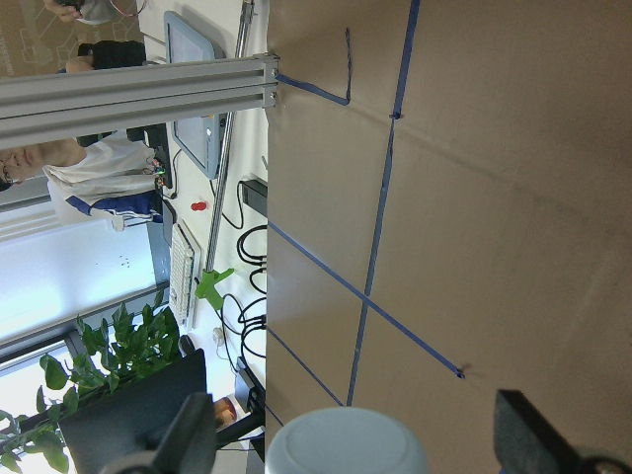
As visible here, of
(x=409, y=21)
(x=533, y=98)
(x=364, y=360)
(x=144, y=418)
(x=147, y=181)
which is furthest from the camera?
(x=147, y=181)

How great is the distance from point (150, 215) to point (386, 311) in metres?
1.279

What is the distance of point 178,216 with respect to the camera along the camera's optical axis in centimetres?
131.6

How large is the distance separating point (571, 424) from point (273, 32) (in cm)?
56.1

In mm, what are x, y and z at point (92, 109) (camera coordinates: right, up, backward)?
(-238, 135, -483)

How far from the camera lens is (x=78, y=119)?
1.573 feet

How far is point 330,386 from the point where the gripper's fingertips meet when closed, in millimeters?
644

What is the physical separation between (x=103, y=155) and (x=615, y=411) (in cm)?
146.9

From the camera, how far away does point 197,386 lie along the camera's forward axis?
1.097m

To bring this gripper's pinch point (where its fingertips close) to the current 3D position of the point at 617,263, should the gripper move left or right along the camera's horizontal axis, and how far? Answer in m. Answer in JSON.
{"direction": "right", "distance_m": 0.220}

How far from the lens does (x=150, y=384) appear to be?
38.74 inches

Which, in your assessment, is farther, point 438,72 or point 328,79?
point 328,79

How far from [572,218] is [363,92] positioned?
0.830ft

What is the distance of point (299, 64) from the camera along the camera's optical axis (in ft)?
1.905

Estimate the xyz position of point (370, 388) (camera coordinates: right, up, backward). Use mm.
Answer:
(78, -223, -677)

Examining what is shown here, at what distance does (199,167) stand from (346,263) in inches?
20.80

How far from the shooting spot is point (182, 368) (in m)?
1.028

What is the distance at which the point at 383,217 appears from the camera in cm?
54.6

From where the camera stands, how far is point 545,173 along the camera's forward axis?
0.378 m

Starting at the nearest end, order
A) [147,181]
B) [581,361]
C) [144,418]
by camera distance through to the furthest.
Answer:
[581,361], [144,418], [147,181]

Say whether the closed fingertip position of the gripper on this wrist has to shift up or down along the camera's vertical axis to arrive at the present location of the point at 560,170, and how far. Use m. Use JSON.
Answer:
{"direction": "up", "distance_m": 0.111}

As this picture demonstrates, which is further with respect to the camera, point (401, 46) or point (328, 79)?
point (328, 79)

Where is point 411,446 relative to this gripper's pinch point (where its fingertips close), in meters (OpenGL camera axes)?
(0.021, -0.017, -0.003)

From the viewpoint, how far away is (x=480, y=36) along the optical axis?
38.6cm

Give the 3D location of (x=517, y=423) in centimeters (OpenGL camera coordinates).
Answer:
(5.6, -5.2, -12.7)

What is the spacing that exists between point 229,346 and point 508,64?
110.0 cm

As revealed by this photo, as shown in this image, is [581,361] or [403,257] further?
[403,257]
